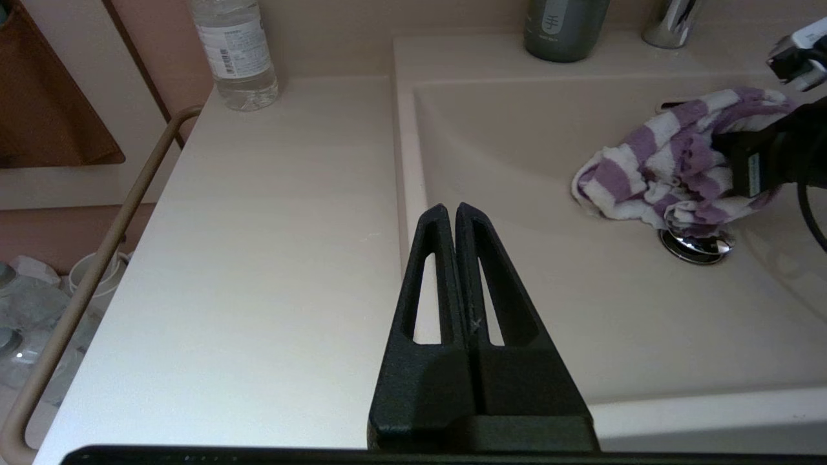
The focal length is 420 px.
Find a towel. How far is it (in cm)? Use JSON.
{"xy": [656, 179], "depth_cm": 42.5}
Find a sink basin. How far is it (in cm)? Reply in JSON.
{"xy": [690, 341], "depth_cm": 35.9}
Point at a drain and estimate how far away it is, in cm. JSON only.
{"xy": [701, 250], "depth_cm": 41.2}
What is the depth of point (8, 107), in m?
0.48
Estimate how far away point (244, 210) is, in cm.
36.6
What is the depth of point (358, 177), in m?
0.40
